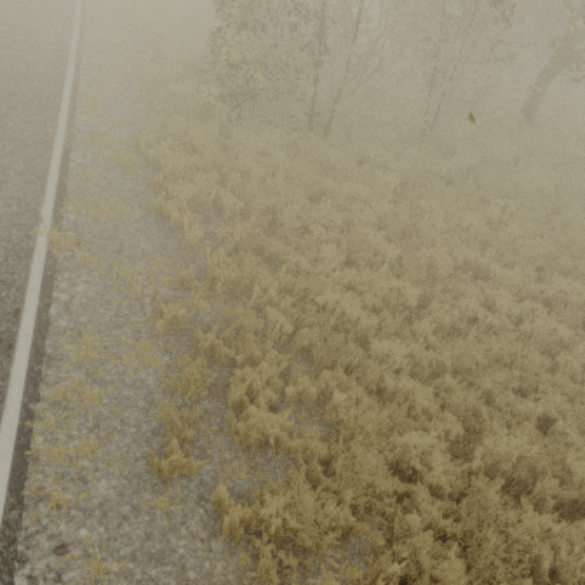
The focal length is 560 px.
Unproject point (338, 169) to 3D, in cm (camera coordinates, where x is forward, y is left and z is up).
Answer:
(1201, -96, 273)

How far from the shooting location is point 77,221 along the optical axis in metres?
9.03

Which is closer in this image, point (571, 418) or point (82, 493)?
point (82, 493)

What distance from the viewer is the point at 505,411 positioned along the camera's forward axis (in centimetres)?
837

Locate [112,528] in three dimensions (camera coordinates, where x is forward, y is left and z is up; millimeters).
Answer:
(5744, 1789, -2224)

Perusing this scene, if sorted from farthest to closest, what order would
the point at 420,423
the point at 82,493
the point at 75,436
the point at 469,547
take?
the point at 420,423
the point at 469,547
the point at 75,436
the point at 82,493

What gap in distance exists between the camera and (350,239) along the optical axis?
400 inches

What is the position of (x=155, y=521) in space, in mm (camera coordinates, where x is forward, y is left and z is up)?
(5915, 1400, -2201)

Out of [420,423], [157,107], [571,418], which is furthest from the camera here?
[157,107]

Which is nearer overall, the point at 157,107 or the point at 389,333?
the point at 389,333

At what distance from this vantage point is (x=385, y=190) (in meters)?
12.0

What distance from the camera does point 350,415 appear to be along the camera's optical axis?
281 inches

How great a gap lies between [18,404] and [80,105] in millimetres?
8616

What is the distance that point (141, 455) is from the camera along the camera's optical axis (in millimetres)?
6374

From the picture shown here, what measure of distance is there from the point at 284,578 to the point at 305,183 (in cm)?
719

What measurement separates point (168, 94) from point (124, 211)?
523 cm

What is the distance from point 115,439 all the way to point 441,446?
12.5 feet

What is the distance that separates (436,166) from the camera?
13.2 metres

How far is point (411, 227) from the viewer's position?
1122 centimetres

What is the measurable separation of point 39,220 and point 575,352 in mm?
8655

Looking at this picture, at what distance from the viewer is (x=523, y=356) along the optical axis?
9.28 m

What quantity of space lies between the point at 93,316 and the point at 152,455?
241 centimetres
